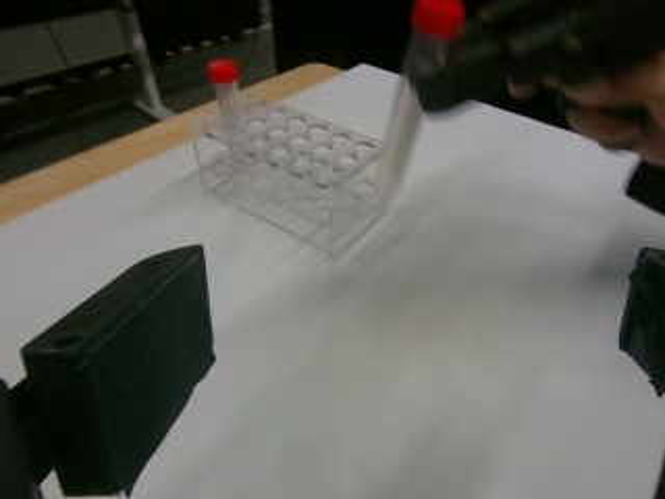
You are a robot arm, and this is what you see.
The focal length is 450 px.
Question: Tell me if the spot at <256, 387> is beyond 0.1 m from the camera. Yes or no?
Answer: Yes.

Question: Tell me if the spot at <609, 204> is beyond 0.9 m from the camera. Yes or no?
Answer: No.

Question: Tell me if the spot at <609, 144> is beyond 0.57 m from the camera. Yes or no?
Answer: No.

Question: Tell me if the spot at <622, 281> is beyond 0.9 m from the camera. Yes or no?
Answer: No.

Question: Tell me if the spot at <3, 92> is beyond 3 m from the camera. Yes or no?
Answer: No.

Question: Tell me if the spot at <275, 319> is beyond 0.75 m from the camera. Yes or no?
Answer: No.

